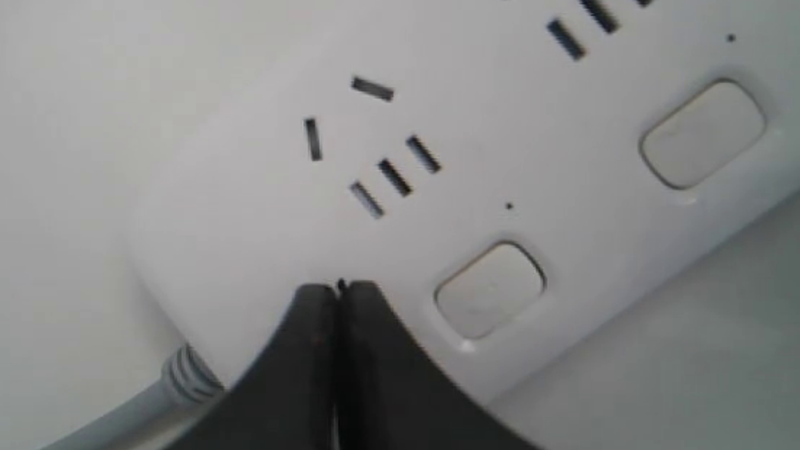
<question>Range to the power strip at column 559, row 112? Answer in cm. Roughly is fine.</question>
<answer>about 11 centimeters</answer>
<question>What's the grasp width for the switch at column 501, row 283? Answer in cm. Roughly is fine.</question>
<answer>about 1 centimeter</answer>
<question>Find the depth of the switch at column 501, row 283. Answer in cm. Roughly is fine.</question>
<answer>about 12 centimeters</answer>
